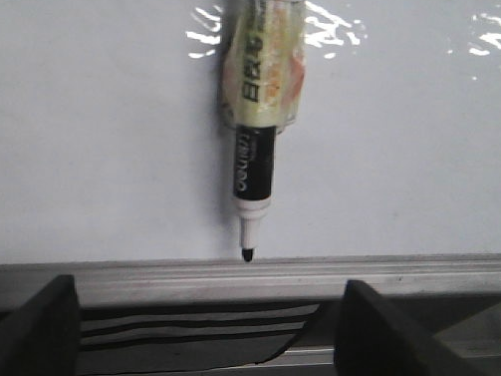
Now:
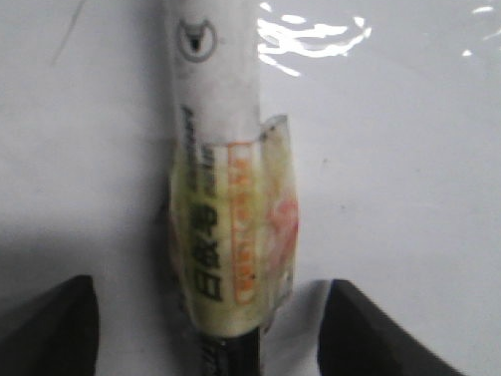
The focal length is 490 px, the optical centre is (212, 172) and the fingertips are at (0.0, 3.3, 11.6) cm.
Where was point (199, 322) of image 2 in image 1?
[241, 119]
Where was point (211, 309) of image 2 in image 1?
[250, 108]
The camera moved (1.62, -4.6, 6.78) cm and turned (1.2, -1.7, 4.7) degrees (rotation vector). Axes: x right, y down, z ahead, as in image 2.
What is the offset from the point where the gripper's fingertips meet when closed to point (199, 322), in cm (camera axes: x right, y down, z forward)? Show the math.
In image 1: (241, 119)
Lens distortion: small
Corrected for the turn = (241, 119) rotated by (-1.2, 1.7, -4.7) degrees = (252, 126)
Disparity in y = 126 − 322 = -196 px
Pixels from centre = 126 − 172 = -46 px
Depth = (focal length × move down − pixels from centre × move ahead) / disparity = (490 × (-4.6) − (-46) × 6.78) / (-196) = (-2254 − (-311.88)) / (-196) = -1942.12 / (-196) = 9.9 cm
Right of the camera = (x − centre x) × depth / focal length = (199 − 212) × 9.9 / 490 = -0.3 cm
Down from the camera = (y − centre y) × depth / focal length = (322 − 172) × 9.9 / 490 = 3.0 cm
From the fingertips = (right, down, depth) − fingertips = (-0.3, 3.0, 9.9) − (0.0, 3.3, 11.6) = (-0.3, -0.3, -1.7) cm
Between the fingers? yes
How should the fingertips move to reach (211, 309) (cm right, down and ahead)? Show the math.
In image 1: (250, 108)
Lens distortion: small
Corrected for the turn = (250, 108) rotated by (-1.2, 1.7, -4.7) degrees = (260, 115)
Disparity in y = 115 − 309 = -194 px
Pixels from centre = 115 − 172 = -57 px
Depth = (focal length × move down − pixels from centre × move ahead) / disparity = (490 × (-4.6) − (-57) × 6.78) / (-194) = (-2254 − (-386.46)) / (-194) = -1867.54 / (-194) = 9.6 cm
Right of the camera = (x − centre x) × depth / focal length = (211 − 212) × 9.6 / 490 = 0.0 cm
Down from the camera = (y − centre y) × depth / focal length = (309 − 172) × 9.6 / 490 = 2.7 cm
From the fingertips = (right, down, depth) − fingertips = (0.0, 2.7, 9.6) − (0.0, 3.3, 11.6) = (0.0, -0.6, -2.0) cm
Between the fingers? maybe
